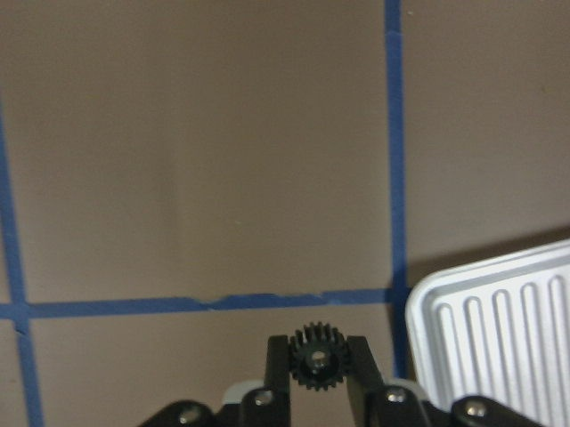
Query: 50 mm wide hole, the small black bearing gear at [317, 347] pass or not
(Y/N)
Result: Y
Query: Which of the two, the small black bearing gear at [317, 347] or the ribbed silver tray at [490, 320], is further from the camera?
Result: the ribbed silver tray
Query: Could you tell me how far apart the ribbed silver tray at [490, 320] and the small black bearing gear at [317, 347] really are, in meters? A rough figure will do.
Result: 0.19 m
